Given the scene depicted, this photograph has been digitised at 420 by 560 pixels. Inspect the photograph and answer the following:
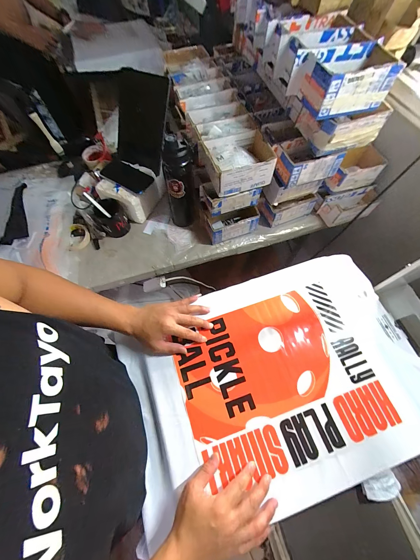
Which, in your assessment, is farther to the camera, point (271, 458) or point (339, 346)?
point (339, 346)

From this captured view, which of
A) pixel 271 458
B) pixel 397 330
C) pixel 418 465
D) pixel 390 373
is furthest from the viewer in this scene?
pixel 418 465

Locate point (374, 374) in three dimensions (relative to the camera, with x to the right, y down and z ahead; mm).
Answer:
(324, 185, 445)

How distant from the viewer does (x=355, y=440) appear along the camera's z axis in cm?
40.0

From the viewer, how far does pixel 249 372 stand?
450 mm

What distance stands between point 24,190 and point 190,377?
0.726 meters

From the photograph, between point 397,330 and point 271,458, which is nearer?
point 271,458

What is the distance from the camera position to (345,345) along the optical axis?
0.470 metres

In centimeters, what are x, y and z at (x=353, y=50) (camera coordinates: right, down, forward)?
(29.5, -47.0, 46.3)

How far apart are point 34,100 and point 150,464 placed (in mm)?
1652

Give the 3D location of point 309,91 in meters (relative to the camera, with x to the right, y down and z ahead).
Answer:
(0.218, -0.413, 0.493)

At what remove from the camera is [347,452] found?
0.394 m

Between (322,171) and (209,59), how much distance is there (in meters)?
0.607

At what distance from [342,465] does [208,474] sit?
230 mm

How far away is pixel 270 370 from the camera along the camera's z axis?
0.450 metres

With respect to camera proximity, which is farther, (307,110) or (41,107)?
(41,107)

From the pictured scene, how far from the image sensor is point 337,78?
41.8cm

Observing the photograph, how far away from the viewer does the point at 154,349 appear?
0.445 meters

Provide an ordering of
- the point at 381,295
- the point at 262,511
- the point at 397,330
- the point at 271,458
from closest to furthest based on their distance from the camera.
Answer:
the point at 262,511 < the point at 271,458 < the point at 397,330 < the point at 381,295

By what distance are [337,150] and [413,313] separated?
481mm

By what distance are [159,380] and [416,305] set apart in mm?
705

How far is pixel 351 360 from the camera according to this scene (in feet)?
1.499

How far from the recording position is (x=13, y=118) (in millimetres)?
1936
